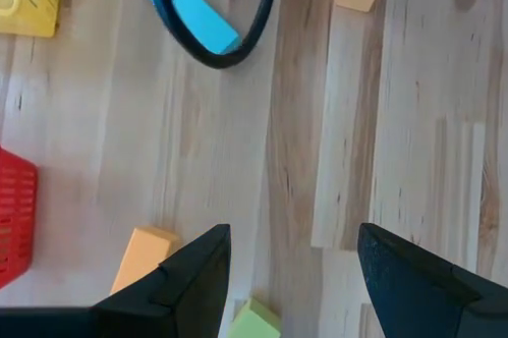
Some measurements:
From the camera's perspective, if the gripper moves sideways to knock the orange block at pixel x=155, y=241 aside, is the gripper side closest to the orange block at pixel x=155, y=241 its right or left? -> left
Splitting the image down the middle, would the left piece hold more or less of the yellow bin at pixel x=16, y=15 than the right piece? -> more
